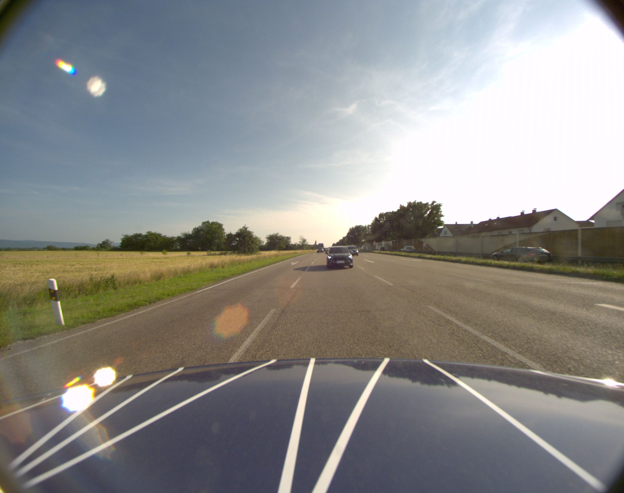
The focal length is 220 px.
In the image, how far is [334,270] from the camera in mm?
14327

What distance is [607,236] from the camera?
1707 cm

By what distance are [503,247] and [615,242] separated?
34.2 feet

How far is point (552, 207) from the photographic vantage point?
4557 cm

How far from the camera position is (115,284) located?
376 inches

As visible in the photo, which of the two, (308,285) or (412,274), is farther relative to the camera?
(412,274)

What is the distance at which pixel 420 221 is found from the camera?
58.3 meters

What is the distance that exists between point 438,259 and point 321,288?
48.8ft

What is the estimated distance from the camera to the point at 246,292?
8456 millimetres

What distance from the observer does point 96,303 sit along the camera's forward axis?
7590 millimetres

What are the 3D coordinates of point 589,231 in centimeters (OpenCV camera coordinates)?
(2302, -148, 1822)

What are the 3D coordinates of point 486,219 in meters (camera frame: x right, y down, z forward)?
(50.56, -8.54, 63.79)

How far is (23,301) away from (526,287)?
1637cm

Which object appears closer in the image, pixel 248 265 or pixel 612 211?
pixel 248 265

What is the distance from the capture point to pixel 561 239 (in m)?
20.5

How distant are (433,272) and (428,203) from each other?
181ft

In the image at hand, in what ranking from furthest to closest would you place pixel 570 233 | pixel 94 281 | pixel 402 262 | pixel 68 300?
pixel 570 233, pixel 402 262, pixel 94 281, pixel 68 300

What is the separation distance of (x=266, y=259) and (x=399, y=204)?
169 ft

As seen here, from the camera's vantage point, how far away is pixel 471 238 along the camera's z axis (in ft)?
109

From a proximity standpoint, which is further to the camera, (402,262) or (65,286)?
(402,262)

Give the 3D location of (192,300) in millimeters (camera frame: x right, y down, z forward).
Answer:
(-4112, 1755, 7466)

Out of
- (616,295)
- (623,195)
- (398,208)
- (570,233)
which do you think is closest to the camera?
(616,295)

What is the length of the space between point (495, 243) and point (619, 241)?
39.9 ft
